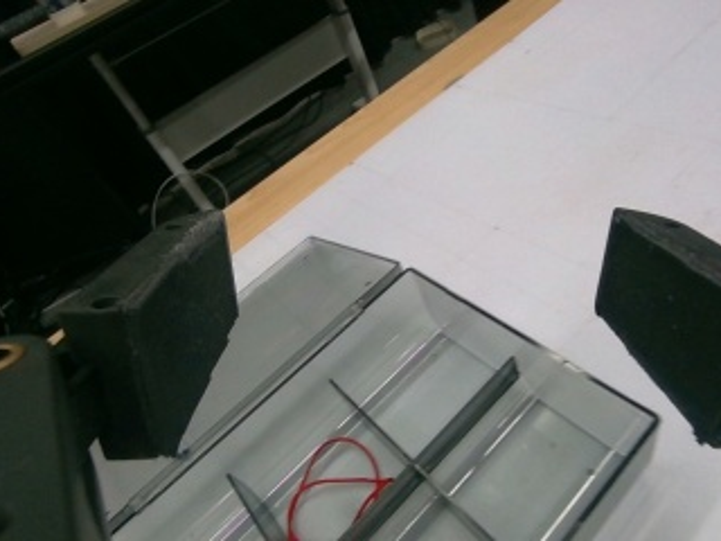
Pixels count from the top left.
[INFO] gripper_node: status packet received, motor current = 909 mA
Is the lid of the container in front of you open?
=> Yes, the lid is open.
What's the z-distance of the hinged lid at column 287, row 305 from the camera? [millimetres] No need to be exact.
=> That's 312 mm.
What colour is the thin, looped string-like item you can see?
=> The thin looped item is red.
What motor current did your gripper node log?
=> 909 mA
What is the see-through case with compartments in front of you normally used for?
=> It is normally used for storing and sorting small items.
